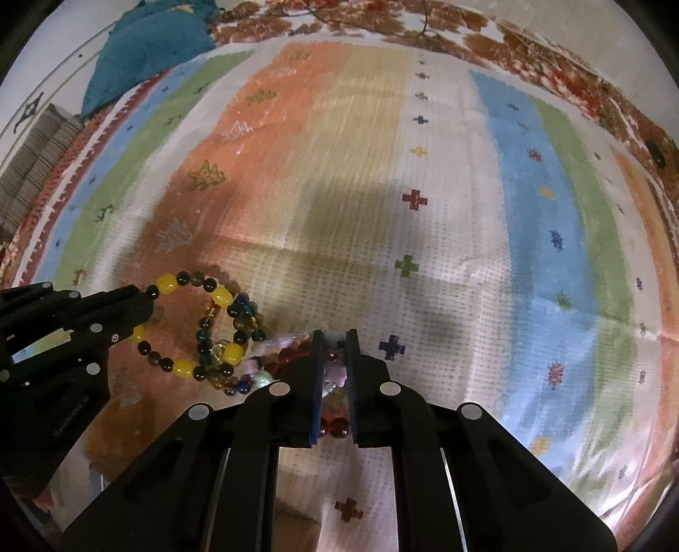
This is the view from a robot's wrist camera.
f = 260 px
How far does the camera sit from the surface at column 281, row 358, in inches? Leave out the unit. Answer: 6.2
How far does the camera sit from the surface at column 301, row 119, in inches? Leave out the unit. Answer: 9.3
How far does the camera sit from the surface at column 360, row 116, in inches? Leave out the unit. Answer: 9.3
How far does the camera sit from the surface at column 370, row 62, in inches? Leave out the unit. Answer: 11.2
